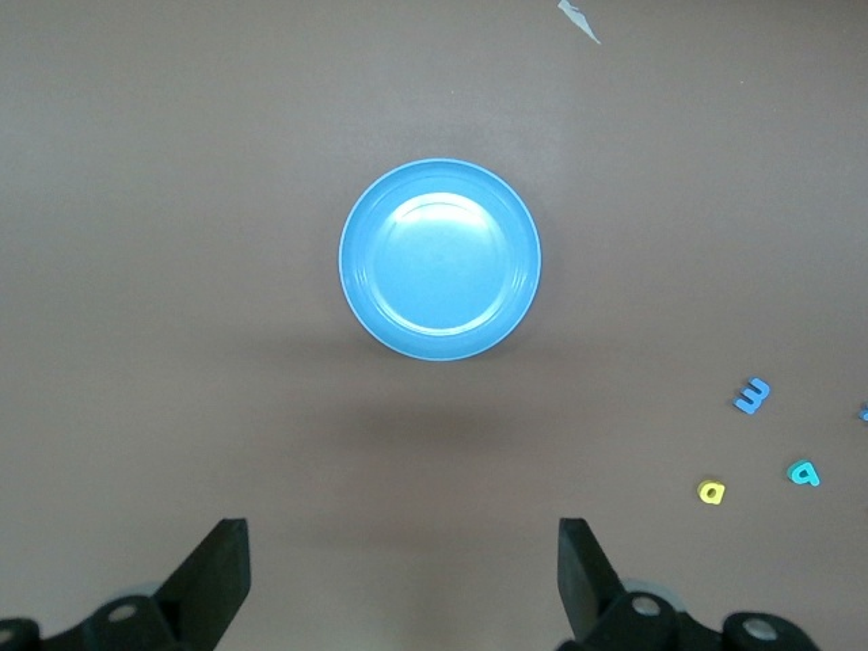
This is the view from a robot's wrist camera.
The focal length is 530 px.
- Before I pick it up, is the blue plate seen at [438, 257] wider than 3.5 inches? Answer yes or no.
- Yes.
